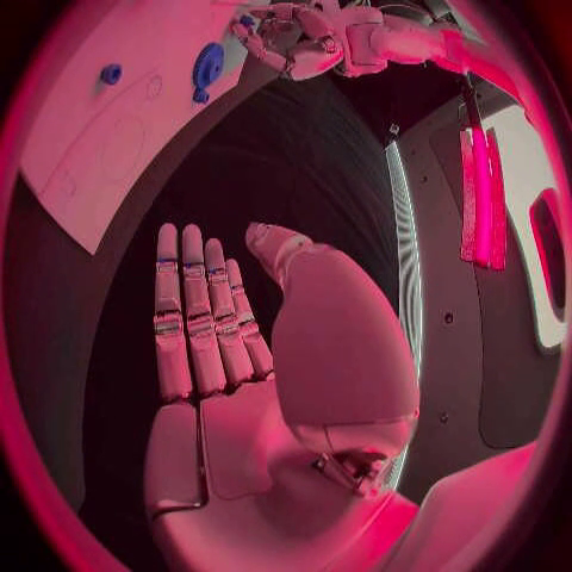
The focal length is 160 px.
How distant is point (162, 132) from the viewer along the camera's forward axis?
0.484ft

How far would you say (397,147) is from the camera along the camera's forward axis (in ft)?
6.55
